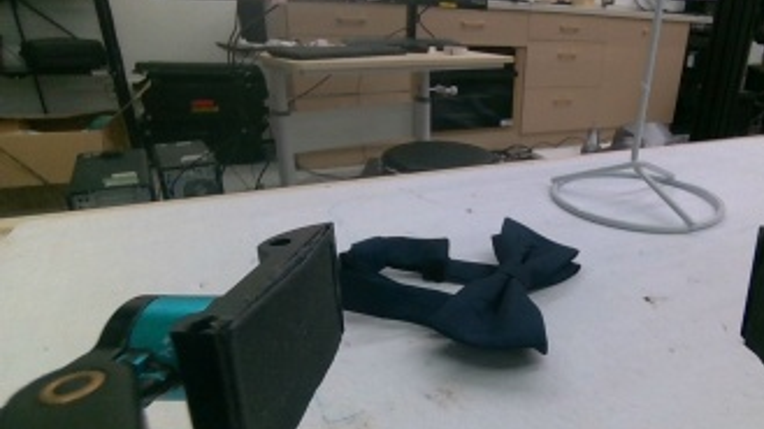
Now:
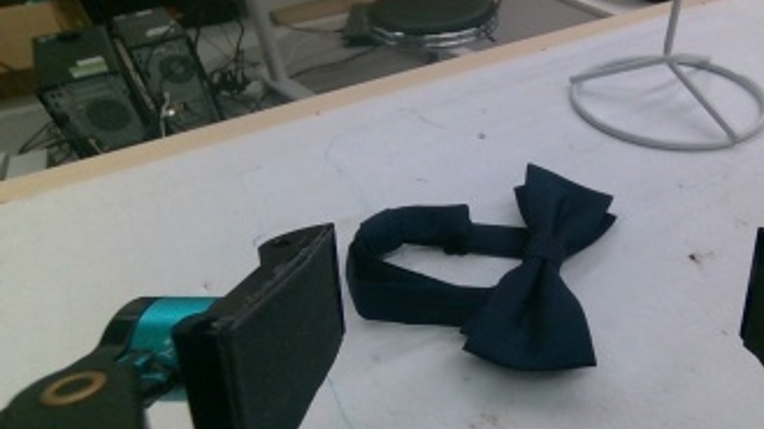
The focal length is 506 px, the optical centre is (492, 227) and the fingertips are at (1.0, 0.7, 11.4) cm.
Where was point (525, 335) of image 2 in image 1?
[488, 322]
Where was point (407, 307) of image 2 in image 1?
[383, 301]
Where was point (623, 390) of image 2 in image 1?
[573, 382]
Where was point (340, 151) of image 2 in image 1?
[342, 210]
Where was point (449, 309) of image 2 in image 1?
[421, 305]
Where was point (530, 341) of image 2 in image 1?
[491, 326]
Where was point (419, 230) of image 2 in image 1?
[402, 256]
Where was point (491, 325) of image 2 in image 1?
[457, 313]
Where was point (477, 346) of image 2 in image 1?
[442, 326]
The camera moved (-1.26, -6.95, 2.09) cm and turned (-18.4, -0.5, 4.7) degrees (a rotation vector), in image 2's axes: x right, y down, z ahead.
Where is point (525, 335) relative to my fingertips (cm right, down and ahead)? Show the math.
Same point in image 1: (488, 322)
Lens distortion: small
Corrected for the turn = (488, 322) rotated by (18.4, 0.5, -4.7) degrees = (494, 158)
Disparity in y = 158 - 335 = -177 px
Pixels from centre = 158 - 227 = -69 px
Depth = (focal length × move down - pixels from centre × move ahead) / disparity = (506 × (-6.95) - (-69) × 2.09) / (-177) = (-3516.7 - (-144.21)) / (-177) = -3372.49 / (-177) = 19.1 cm
Right of the camera = (x - centre x) × depth / focal length = (525 - 492) × 19.1 / 506 = 1.2 cm
Down from the camera = (y - centre y) × depth / focal length = (335 - 227) × 19.1 / 506 = 4.1 cm
Offset = (right, down, depth) - fingertips = (1.2, 4.1, 19.1) - (1.0, 0.7, 11.4) = (0.2, 3.4, 7.7) cm
Between the fingers? no
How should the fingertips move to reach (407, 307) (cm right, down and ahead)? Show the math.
Same point in image 1: (383, 301)
Lens distortion: small
Corrected for the turn = (383, 301) rotated by (18.4, 0.5, -4.7) degrees = (387, 146)
Disparity in y = 146 - 307 = -161 px
Pixels from centre = 146 - 227 = -81 px
Depth = (focal length × move down - pixels from centre × move ahead) / disparity = (506 × (-6.95) - (-81) × 2.09) / (-161) = (-3516.7 - (-169.29)) / (-161) = -3347.41 / (-161) = 20.8 cm
Right of the camera = (x - centre x) × depth / focal length = (407 - 492) × 20.8 / 506 = -3.5 cm
Down from the camera = (y - centre y) × depth / focal length = (307 - 227) × 20.8 / 506 = 3.3 cm
Offset = (right, down, depth) - fingertips = (-3.5, 3.3, 20.8) - (1.0, 0.7, 11.4) = (-4.5, 2.6, 9.4) cm
Between the fingers? no
